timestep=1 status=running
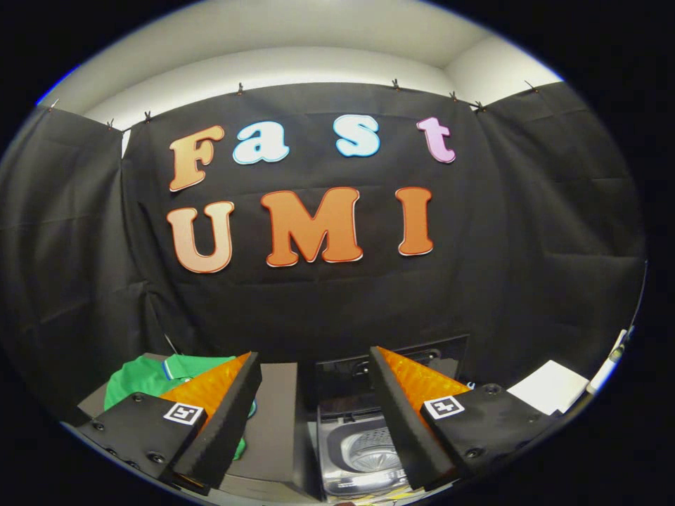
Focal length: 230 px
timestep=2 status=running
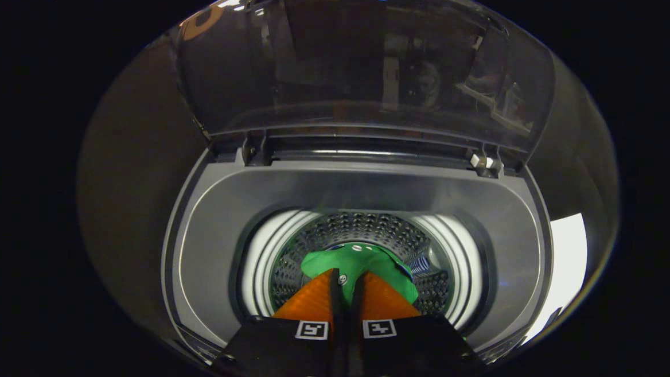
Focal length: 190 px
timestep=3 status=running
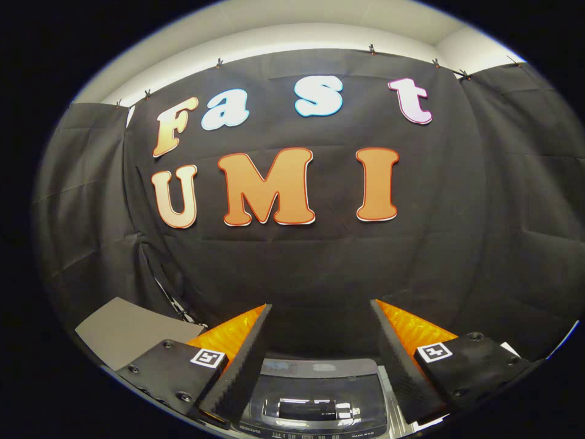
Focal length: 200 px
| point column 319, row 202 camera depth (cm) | 75.5 |
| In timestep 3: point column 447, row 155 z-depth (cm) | 61.8 |
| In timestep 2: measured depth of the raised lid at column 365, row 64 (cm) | 10.8 |
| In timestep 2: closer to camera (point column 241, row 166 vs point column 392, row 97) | point column 392, row 97 |
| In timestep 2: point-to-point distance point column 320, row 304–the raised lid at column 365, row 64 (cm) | 18.3 |
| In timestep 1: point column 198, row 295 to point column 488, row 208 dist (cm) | 149.9 |
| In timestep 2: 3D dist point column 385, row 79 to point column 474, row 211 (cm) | 17.8 |
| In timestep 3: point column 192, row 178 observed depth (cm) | 82.7 |
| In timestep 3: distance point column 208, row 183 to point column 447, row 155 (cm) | 104.6 |
